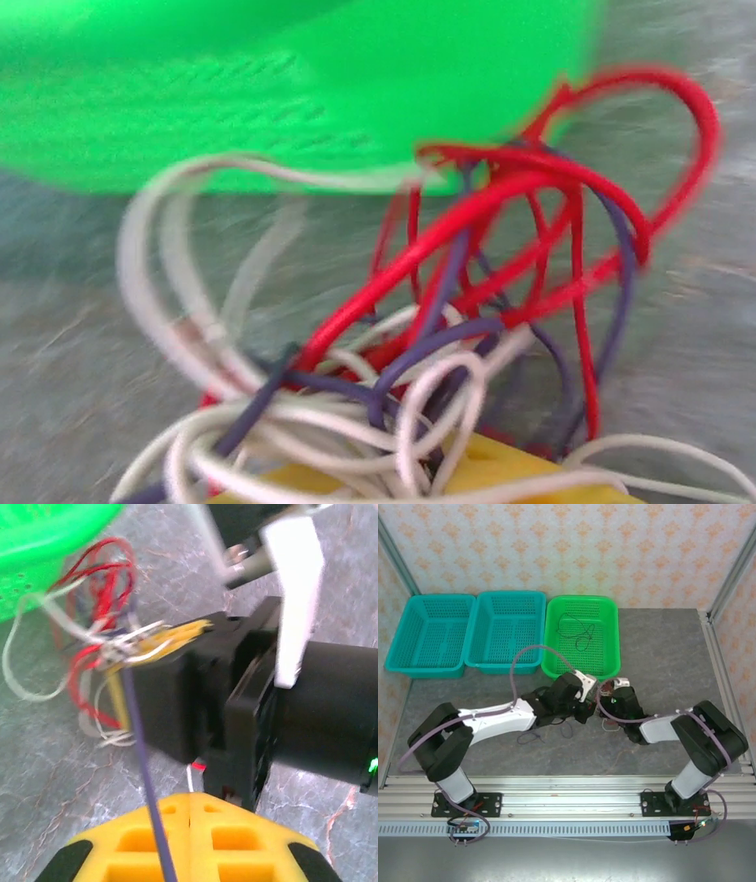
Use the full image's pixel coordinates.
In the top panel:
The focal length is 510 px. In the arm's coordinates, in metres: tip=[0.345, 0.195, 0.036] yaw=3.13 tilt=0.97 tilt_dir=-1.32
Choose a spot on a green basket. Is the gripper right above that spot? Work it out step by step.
Green basket: at (301, 70)
Spot straight below the gripper: (423, 452)
Gap right in the picture ≈ -0.004 m
Gap up in the picture ≈ 0.053 m
Picture right, in the arm's axes = (cos(yaw), sin(yaw)) = (cos(3.13), sin(3.13)) = (-1.000, 0.012)
Picture up, in the arm's axes = (-sin(yaw), cos(yaw)) = (-0.012, -1.000)
Move = gap right × picture right + gap up × picture up = -0.004 × (-1.000, 0.012) + 0.053 × (-0.012, -1.000) = (0.003, -0.053) m
New position = tip + move = (0.345, 0.195) + (0.003, -0.053) = (0.348, 0.142) m
Distance to move = √(0.003² + (-0.053)²) = 0.053 m
Lined up (within 0.02 m)? 0.053 ≥ 0.02, so no
